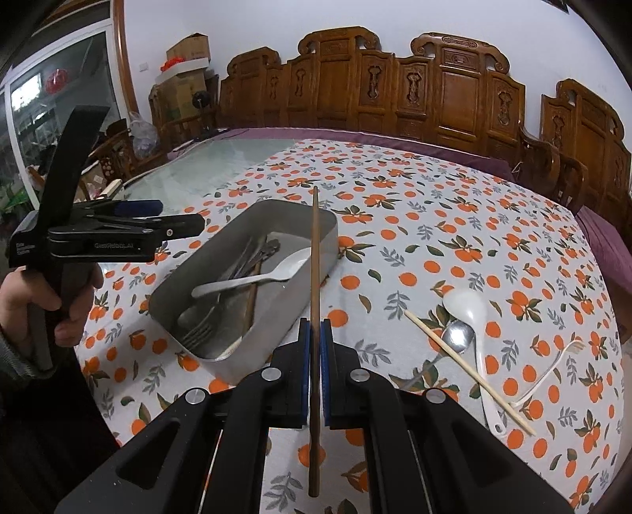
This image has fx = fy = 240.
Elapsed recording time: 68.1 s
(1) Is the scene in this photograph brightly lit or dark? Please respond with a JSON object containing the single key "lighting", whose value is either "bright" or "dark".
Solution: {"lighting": "bright"}
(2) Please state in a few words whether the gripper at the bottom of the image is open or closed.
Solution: Closed, around a thin stick.
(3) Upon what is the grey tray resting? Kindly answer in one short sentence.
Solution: The grey tray is resting on a table covered with a patterned cloth.
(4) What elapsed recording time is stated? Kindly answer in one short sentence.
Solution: The stated elapsed recording time is 68.1 s.
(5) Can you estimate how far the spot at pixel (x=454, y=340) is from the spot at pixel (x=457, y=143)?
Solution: Approximately 114.8 centimetres.
